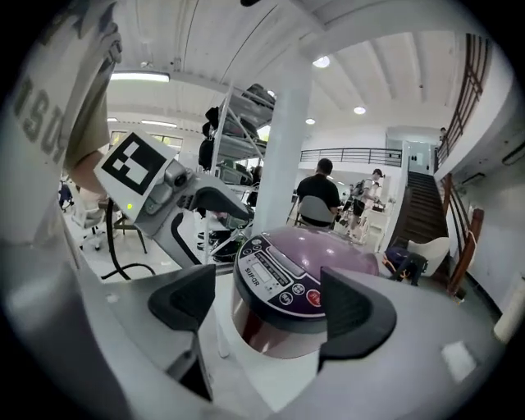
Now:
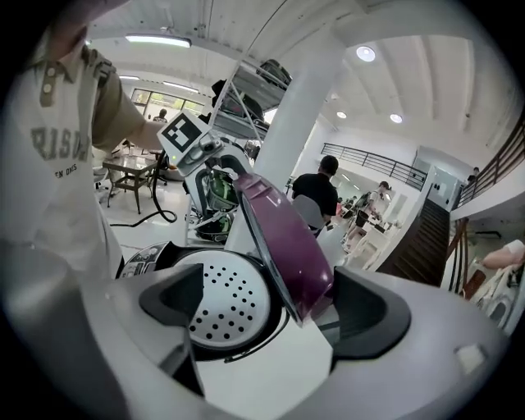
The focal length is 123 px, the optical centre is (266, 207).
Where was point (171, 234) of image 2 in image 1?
hidden
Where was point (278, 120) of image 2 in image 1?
[275, 135]
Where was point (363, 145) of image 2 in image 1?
[337, 143]
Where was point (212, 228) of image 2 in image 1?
[229, 249]
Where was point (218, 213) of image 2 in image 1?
[235, 231]
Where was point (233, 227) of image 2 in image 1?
hidden
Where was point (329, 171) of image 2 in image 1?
[325, 170]
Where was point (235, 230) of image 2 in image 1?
hidden
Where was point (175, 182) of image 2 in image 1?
hidden
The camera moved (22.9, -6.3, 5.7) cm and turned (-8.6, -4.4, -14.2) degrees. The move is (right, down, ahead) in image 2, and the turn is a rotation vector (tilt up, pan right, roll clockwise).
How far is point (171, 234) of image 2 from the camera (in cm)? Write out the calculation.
Same point in image 1: hidden, so can't triangulate
Depth by eye ≈ 125.2 cm
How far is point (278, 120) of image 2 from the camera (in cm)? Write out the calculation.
Same point in image 1: (275, 135)
Lens distortion: too large to triangulate
Depth by eye ≈ 80.5 cm
